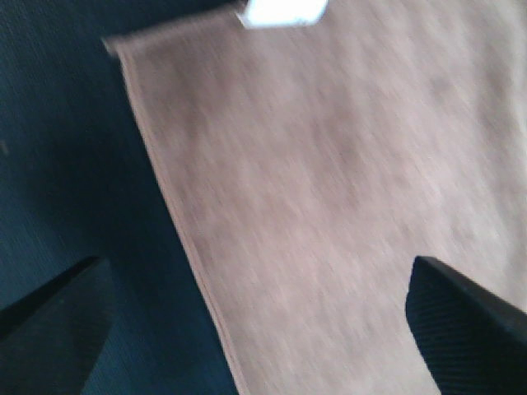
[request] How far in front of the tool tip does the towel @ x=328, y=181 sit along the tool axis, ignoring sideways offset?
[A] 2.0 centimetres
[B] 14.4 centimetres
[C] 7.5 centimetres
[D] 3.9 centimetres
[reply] C
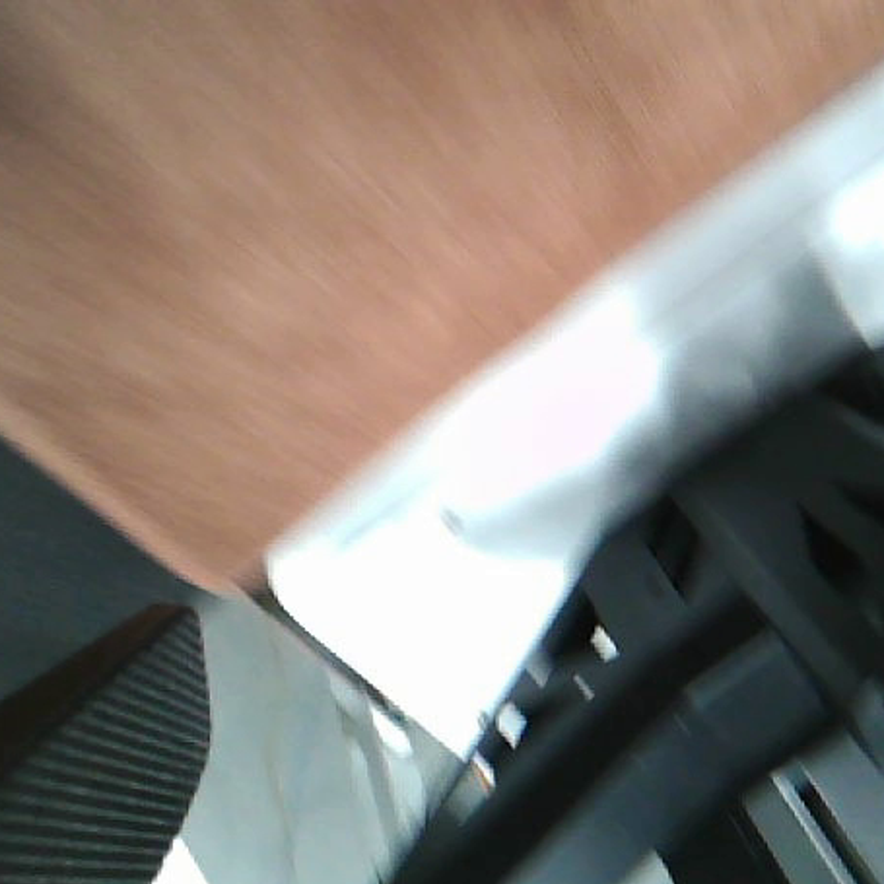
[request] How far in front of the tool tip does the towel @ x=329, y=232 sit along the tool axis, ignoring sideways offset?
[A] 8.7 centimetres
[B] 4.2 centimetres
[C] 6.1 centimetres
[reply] A
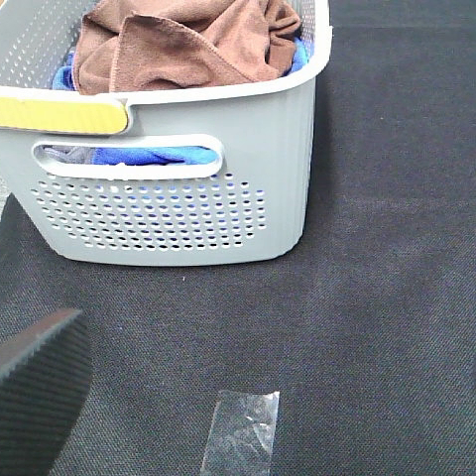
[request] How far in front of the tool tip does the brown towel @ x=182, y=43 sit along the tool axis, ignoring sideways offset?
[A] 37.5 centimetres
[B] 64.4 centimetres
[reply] A
